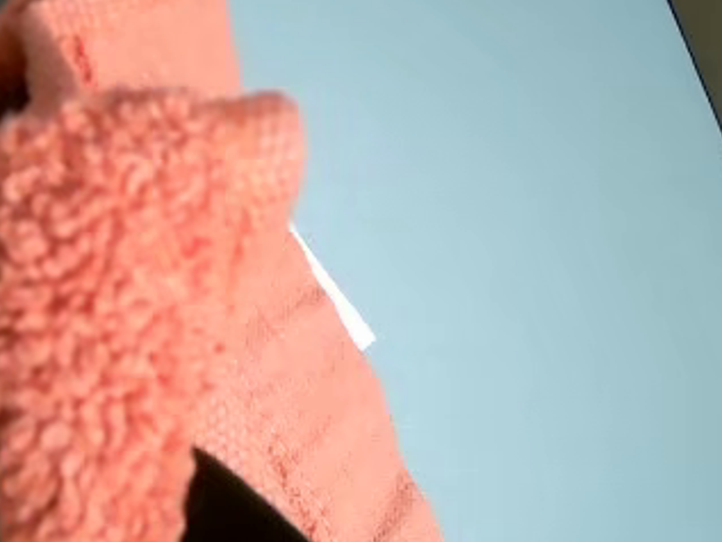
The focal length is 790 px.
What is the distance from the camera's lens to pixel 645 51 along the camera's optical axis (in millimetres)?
174

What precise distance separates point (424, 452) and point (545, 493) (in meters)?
0.031

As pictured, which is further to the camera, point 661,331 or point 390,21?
point 661,331

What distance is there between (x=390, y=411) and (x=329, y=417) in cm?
1.9

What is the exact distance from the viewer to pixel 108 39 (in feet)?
0.282

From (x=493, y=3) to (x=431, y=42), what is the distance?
0.054 ft

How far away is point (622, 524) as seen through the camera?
17.3 cm

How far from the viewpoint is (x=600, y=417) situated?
16.8 centimetres

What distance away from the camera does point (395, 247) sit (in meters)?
0.133

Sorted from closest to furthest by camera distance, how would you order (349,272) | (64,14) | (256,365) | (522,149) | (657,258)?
(64,14), (256,365), (349,272), (522,149), (657,258)

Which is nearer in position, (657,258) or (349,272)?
(349,272)

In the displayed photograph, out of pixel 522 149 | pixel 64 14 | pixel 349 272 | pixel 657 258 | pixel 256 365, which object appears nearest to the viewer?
pixel 64 14

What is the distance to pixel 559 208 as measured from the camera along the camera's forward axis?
6.23 inches

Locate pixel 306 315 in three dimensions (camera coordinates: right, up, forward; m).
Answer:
(-0.008, -0.006, 0.113)

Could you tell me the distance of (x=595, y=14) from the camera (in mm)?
163

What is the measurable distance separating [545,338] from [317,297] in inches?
2.24

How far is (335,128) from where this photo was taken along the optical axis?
124 millimetres

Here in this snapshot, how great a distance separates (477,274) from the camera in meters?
0.145

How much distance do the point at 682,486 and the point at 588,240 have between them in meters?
0.059

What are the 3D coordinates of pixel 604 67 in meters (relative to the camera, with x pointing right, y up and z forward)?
(0.045, 0.039, 0.166)

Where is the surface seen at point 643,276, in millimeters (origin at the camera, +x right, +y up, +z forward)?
(54, -1, 175)

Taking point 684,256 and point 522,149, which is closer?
point 522,149

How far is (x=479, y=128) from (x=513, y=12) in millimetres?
22
